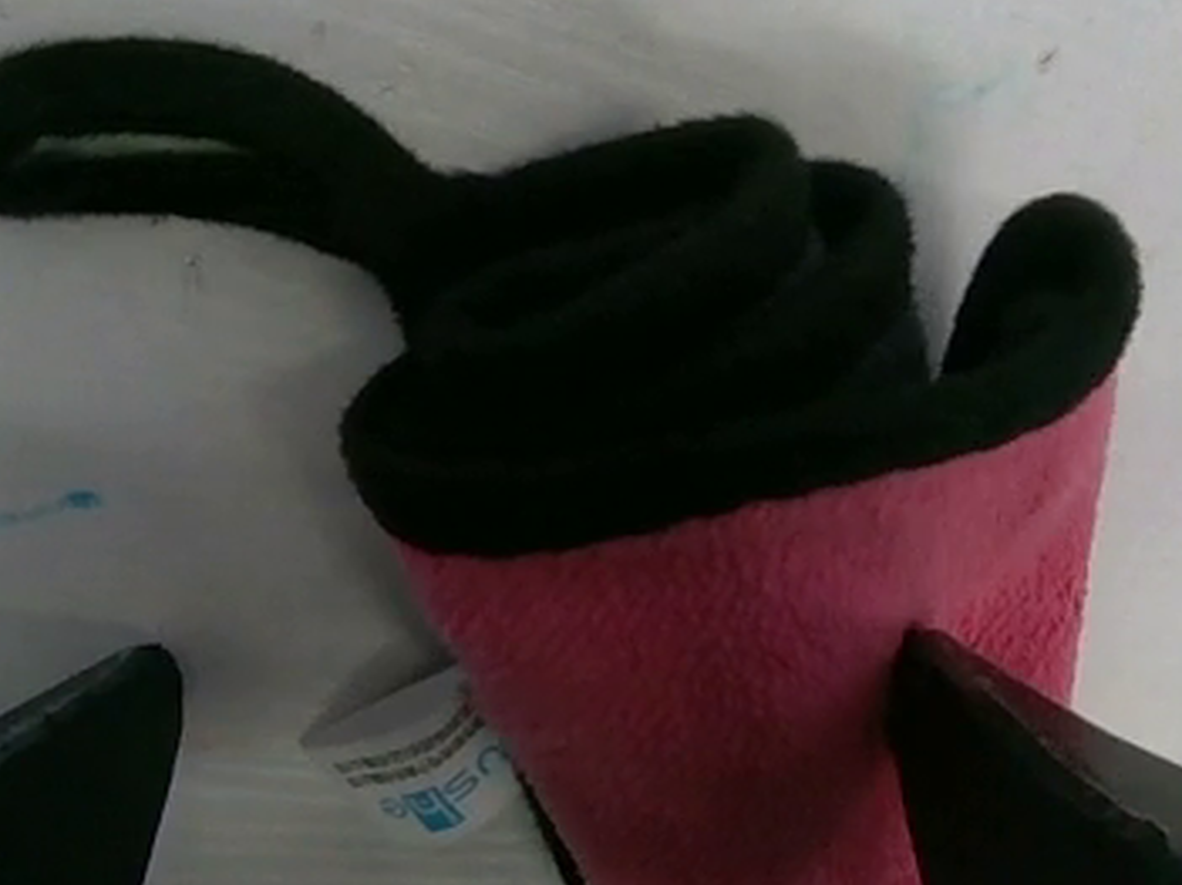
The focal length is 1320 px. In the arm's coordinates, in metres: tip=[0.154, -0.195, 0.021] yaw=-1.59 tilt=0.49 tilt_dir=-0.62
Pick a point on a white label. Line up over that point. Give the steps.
White label: pixel (412, 748)
Spot straight below the gripper: (528, 654)
Error right in the image ≈ -0.012 m
Error up in the image ≈ -0.019 m
Image right, in the arm's axes = (cos(yaw), sin(yaw)) = (cos(-1.59), sin(-1.59)) = (-0.019, -1.000)
Image up, in the arm's axes = (-sin(yaw), cos(yaw)) = (1.000, -0.019)
Move = error right * image right + error up * image up = -0.012 * (-0.019, -1.000) + (-0.019) * (1.000, -0.019) = (-0.019, 0.012) m
Goal = tip + move = (0.154, -0.195) + (-0.019, 0.012) = (0.135, -0.183) m
Length of the move = sqrt((-0.019)^2 + 0.012^2) = 0.022 m
Lined up before moving (within 0.02 m)? 0.022 >= 0.02, so no
